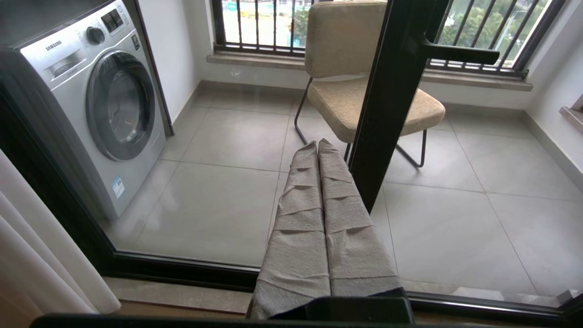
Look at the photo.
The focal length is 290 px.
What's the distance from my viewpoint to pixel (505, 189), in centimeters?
161.8 cm
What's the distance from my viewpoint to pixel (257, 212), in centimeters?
146.4 cm
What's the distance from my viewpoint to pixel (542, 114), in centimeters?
198.2 cm
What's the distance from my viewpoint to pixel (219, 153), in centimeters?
174.1 cm
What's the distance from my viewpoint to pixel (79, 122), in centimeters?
103.1 cm
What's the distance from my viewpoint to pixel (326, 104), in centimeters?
145.4 cm
